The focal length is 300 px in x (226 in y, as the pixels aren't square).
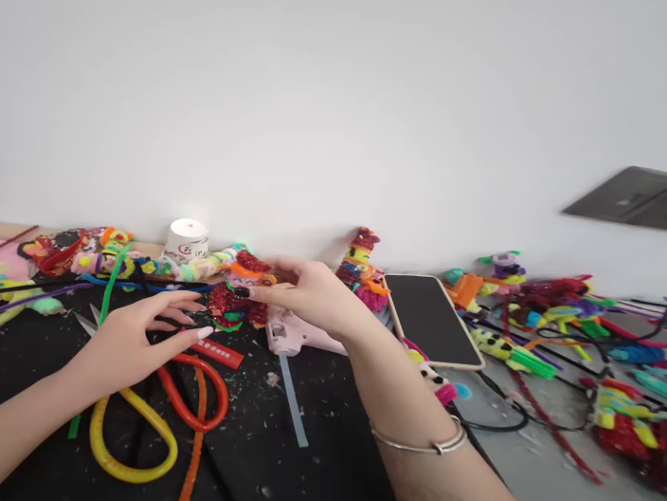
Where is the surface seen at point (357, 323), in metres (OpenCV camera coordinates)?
(0.015, 0.075, 0.259)

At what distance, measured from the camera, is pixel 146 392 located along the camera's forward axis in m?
0.251

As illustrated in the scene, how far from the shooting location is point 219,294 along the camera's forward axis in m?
0.278

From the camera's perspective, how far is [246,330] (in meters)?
0.347

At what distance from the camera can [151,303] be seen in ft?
0.776

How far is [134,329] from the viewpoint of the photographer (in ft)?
0.715

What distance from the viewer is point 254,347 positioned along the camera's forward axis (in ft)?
1.098

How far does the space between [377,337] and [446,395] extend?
15.6 centimetres

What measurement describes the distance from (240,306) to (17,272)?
0.278 m

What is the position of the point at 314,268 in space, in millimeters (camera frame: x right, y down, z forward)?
(-18, 21, 283)

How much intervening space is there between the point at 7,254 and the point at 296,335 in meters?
0.381

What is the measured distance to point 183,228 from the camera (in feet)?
1.162

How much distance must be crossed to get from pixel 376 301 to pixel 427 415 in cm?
21.0

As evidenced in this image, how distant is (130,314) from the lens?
221 millimetres

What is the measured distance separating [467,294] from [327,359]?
25.7 centimetres

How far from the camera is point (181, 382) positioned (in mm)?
271

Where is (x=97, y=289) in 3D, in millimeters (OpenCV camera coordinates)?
(-270, 65, 293)
